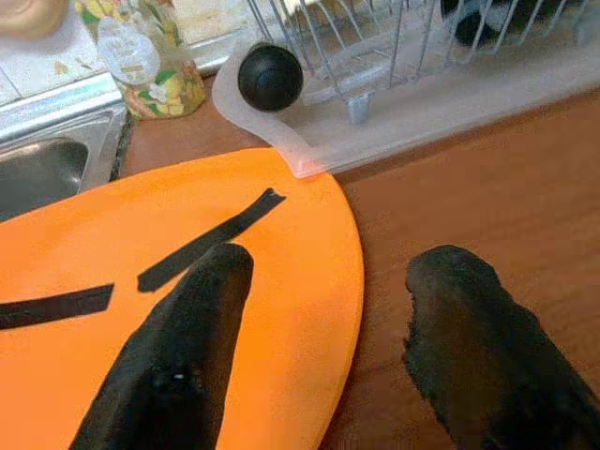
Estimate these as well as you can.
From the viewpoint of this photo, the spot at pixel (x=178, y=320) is 3 inches away.
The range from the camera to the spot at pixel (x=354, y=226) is 7 inches.
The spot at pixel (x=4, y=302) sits 8 inches from the camera.
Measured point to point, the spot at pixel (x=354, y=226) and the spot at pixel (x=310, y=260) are 1 inch apart.
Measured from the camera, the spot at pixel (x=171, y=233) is 9 inches away.
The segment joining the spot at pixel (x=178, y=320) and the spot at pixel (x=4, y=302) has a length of 8 inches.
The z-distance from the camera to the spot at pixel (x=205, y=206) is 9 inches.
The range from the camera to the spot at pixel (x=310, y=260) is 7 inches.
